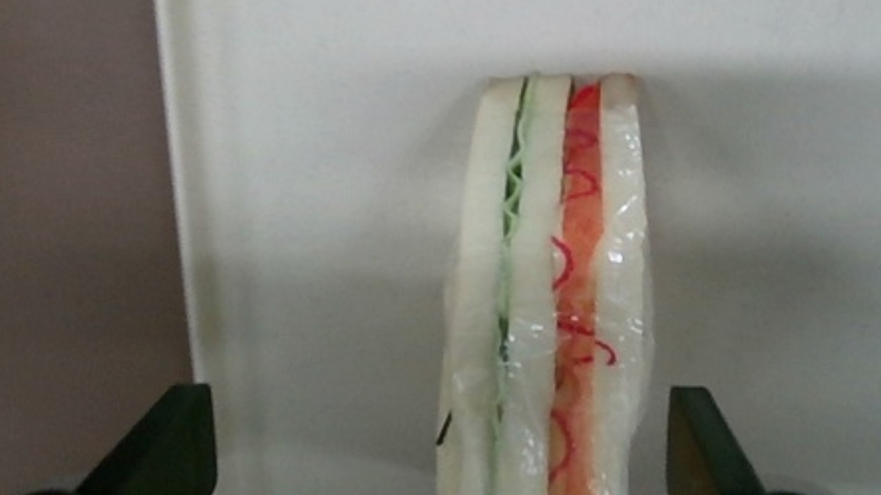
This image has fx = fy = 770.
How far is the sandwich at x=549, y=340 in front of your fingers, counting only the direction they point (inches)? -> 0.7 in
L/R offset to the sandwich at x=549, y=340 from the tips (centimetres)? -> right by 2.3 cm
